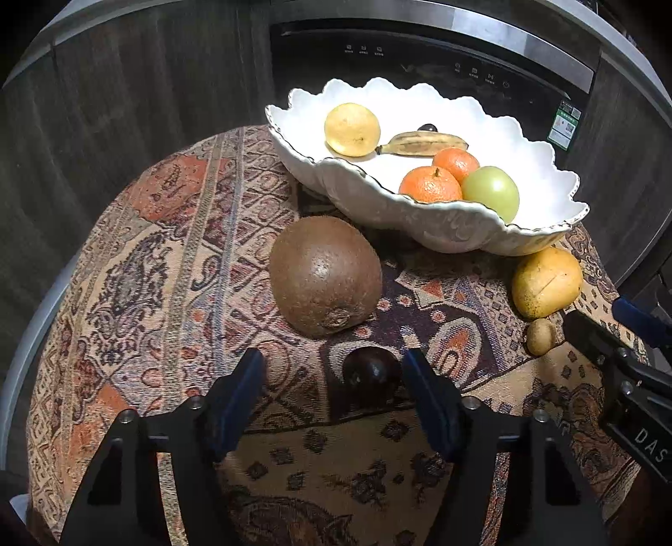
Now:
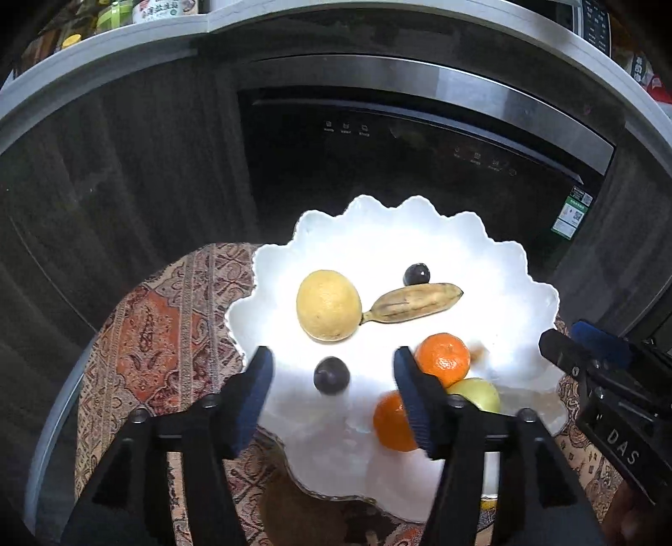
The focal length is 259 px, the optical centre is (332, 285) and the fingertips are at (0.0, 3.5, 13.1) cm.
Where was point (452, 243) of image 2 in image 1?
[456, 115]
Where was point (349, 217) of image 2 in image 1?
[367, 91]
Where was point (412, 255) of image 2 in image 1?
[422, 120]
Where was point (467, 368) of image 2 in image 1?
[479, 166]
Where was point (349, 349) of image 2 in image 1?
[370, 165]
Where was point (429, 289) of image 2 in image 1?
[438, 133]
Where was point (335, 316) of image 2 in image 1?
[360, 122]
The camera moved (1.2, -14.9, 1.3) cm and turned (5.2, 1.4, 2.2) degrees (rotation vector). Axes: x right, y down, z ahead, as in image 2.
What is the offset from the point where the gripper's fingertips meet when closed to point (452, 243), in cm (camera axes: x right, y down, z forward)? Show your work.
Same point in image 1: (456, 115)
Lens distortion: too large to triangulate
Depth ≈ 26.0 cm
Right of the camera ≈ 13.2 cm
Down from the camera ≈ -4.6 cm
Offset = (right, down, depth) − fingertips = (13.2, -4.6, 26.0) − (0.0, 3.5, 13.1) = (13.2, -8.1, 12.9) cm
Between the fingers? no
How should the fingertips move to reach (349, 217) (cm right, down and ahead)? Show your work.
Same point in image 1: (367, 91)
Lens distortion: too large to triangulate
Depth ≈ 25.8 cm
Right of the camera = (x − centre x) × depth ÷ focal length = (349 − 332) × 25.8 ÷ 259 = 1.7 cm
Down from the camera = (y − centre y) × depth ÷ focal length = (217 − 285) × 25.8 ÷ 259 = -6.8 cm
Offset = (right, down, depth) − fingertips = (1.7, -6.8, 25.8) − (0.0, 3.5, 13.1) = (1.7, -10.3, 12.7) cm
Between the fingers? no
